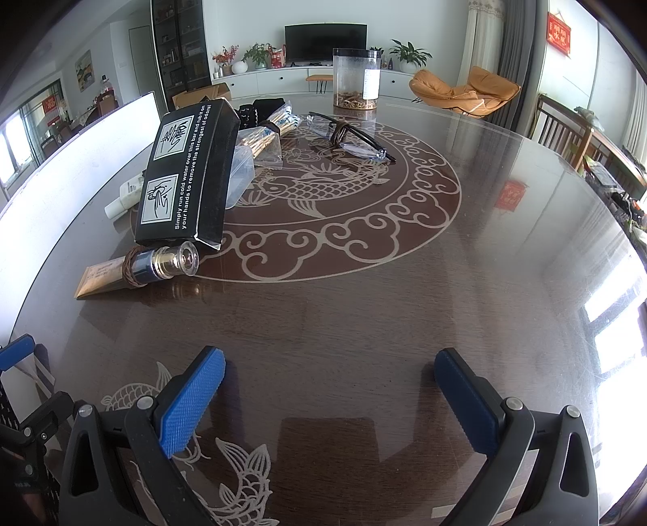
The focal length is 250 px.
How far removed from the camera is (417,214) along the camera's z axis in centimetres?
18.3

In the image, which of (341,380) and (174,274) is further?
(174,274)

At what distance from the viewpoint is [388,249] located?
6.31 inches

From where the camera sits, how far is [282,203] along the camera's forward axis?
0.626 ft

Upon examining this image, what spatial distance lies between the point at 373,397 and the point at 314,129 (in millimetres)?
298

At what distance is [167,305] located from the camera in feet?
0.44

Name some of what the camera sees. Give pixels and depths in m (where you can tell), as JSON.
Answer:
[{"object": "clear jar", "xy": [356, 79]}, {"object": "gold tube", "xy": [138, 271], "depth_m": 0.126}]

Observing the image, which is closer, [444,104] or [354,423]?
[354,423]

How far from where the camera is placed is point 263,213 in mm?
183

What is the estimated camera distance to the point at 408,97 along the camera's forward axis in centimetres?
206.1

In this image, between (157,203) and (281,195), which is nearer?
(157,203)

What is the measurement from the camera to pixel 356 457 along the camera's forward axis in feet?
0.29

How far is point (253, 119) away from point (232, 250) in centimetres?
23.1

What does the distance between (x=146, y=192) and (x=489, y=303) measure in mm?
239

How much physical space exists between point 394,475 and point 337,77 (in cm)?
52.2

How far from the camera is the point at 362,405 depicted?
10.3 cm

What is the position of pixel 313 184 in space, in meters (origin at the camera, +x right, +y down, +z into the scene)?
(-0.012, -0.081, 0.207)

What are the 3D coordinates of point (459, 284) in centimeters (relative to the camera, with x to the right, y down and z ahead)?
(8.4, 0.4, 14.3)
